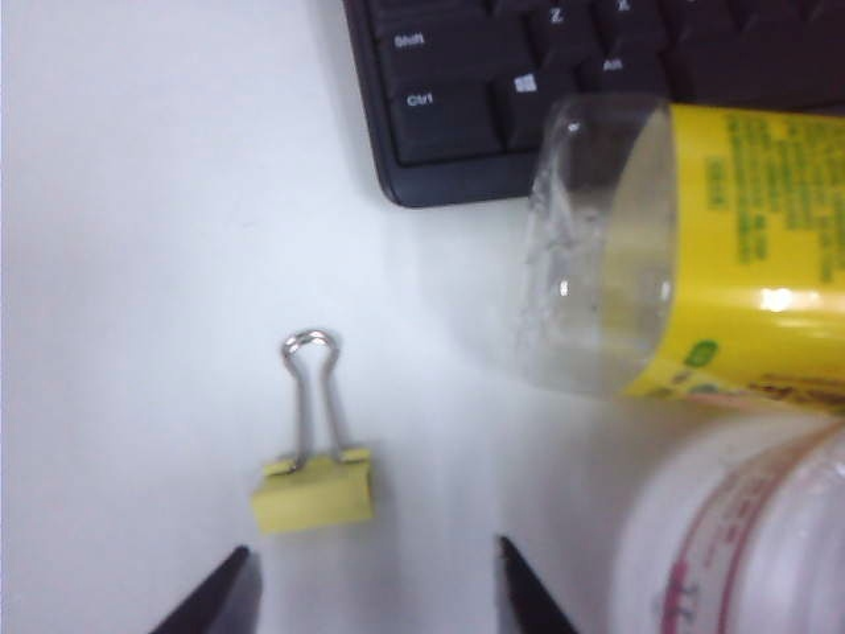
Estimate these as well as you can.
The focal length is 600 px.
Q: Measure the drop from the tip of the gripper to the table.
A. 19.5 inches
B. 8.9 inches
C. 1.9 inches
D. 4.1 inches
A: C
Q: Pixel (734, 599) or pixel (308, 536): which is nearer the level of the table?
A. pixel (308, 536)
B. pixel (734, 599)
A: A
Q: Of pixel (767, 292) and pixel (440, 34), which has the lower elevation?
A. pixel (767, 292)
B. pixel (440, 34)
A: B
